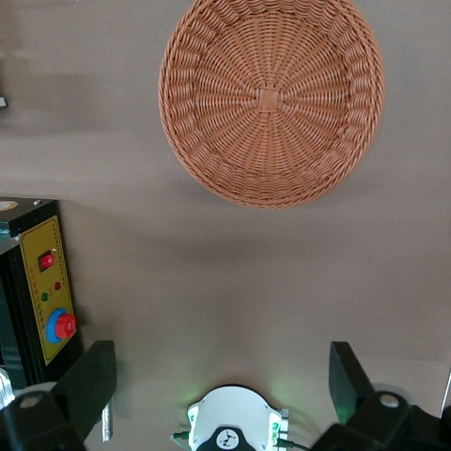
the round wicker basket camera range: 51.8 centimeters
